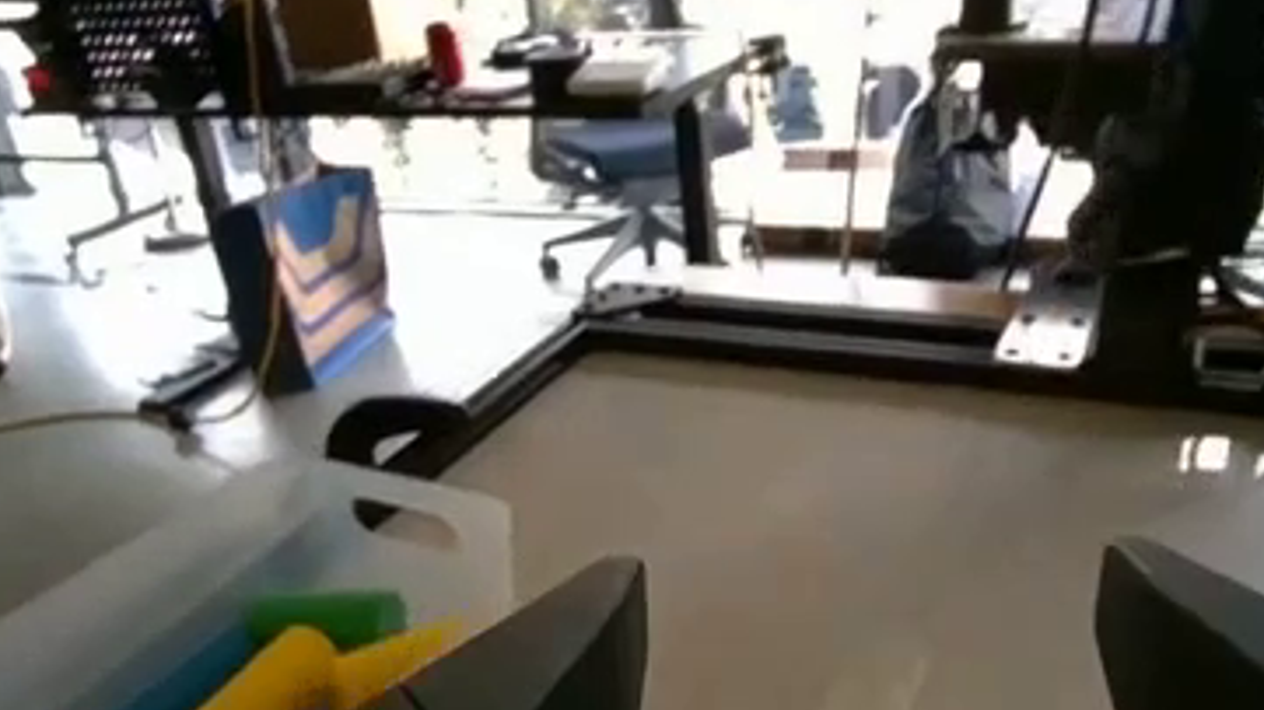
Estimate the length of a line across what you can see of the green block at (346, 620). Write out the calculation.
True size: about 6.4 cm
Edge pixels: (246, 620), (404, 620)
Size in pixels = 404 - 246 = 158 px
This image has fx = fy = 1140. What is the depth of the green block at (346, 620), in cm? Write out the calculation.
Depth = focal length * true size / size in pixels = 1140 * 6.4 / 158 = 46.2 cm
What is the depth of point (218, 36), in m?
2.266
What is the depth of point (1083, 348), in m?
0.676
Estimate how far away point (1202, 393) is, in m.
0.635
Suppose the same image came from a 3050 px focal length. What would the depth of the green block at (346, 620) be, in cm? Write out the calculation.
Depth = focal length * true size / size in pixels = 3050 * 6.4 / 158 = 123.5 cm
